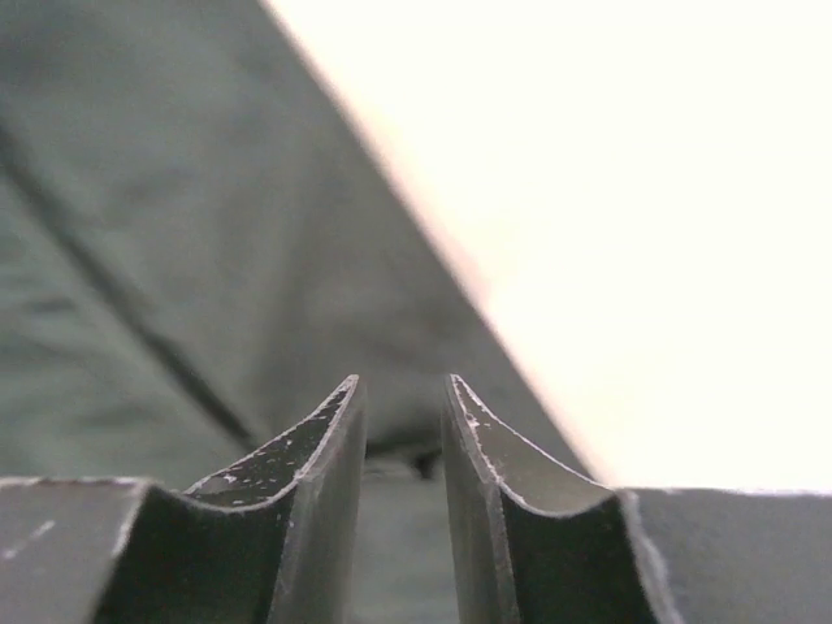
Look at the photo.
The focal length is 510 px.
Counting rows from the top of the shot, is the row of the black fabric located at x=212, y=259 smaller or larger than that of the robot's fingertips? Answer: The row number is smaller for the black fabric located at x=212, y=259.
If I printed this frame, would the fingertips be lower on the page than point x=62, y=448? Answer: No.
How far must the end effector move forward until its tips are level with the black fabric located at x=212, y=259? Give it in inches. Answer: 3.0 in or so.
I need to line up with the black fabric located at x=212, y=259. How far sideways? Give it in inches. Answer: 3.2 in left.
